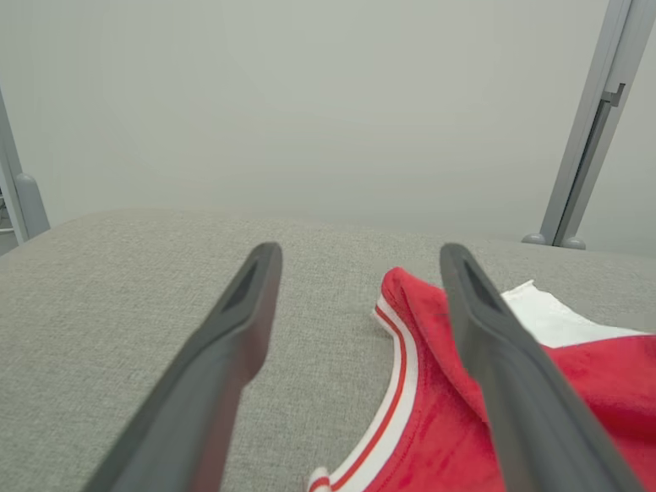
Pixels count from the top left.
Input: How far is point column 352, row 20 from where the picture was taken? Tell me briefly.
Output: Approximately 23.6 in.
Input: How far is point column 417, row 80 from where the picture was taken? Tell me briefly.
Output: Approximately 24.5 in.
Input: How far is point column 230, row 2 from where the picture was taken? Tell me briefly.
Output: Approximately 24.6 in.
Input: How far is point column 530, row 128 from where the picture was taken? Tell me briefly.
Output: Approximately 24.4 in.
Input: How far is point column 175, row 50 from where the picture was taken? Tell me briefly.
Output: Approximately 26.9 in.
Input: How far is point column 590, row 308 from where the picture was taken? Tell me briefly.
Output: Approximately 12.2 in.
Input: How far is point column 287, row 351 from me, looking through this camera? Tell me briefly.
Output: 10.7 in, roughly.
